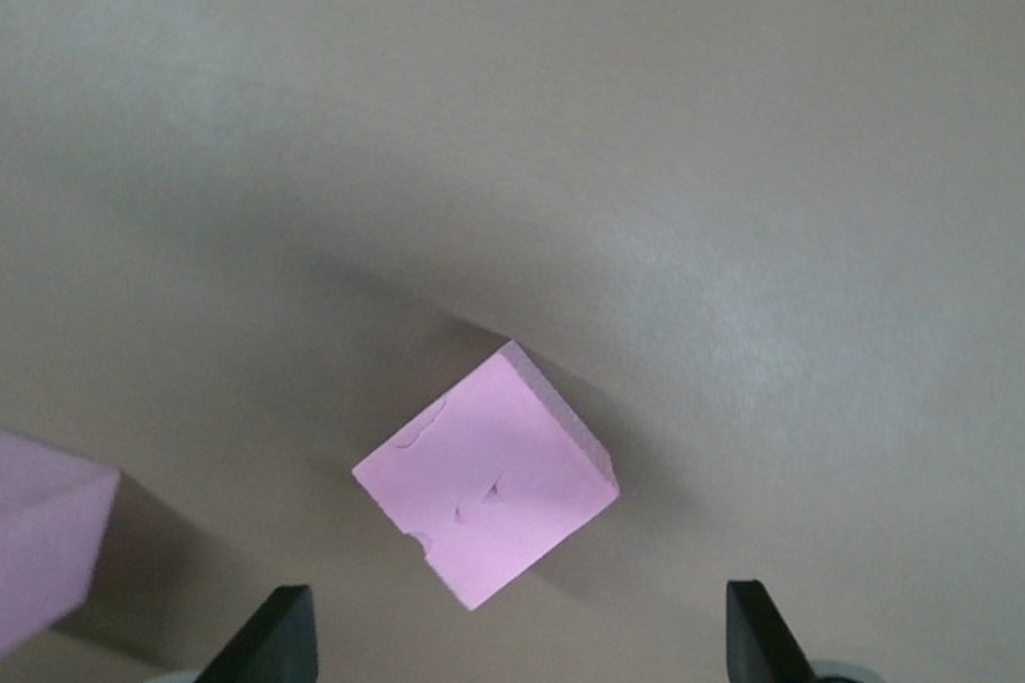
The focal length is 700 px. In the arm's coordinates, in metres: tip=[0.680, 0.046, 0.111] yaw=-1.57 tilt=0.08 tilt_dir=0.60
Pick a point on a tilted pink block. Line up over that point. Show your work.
Tilted pink block: pixel (487, 474)
Going straight down, the gripper lands at: (539, 523)
Gap right in the picture ≈ -0.016 m
Gap up in the picture ≈ 0.015 m
Picture right, in the arm's axes = (cos(yaw), sin(yaw)) = (cos(-1.57), sin(-1.57)) = (0.001, -1.000)
Picture up, in the arm's axes = (-sin(yaw), cos(yaw)) = (1.000, 0.001)
Move = gap right × picture right + gap up × picture up = -0.016 × (0.001, -1.000) + 0.015 × (1.000, 0.001) = (0.015, 0.016) m
Target = tip + move = (0.680, 0.046) + (0.015, 0.016) = (0.695, 0.062) m
Length of the move = √(0.015² + 0.016²) = 0.022 m
Lined up before the move (within 0.02 m)? 0.022 ≥ 0.02, so no
